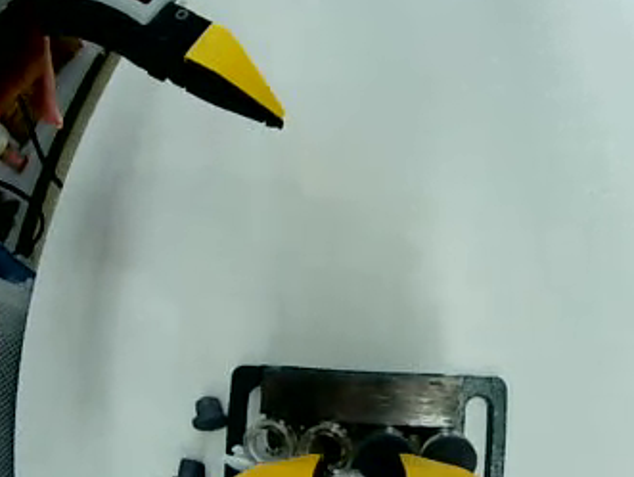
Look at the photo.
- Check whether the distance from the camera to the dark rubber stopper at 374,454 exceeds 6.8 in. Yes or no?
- No.
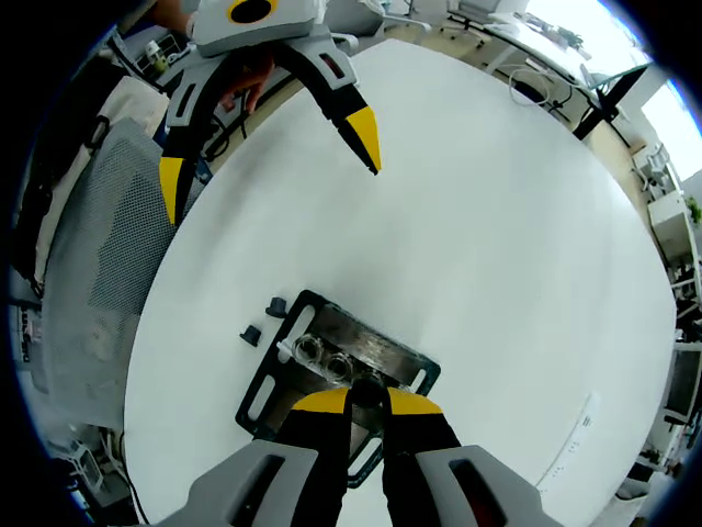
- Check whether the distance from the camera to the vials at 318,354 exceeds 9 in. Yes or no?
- No.
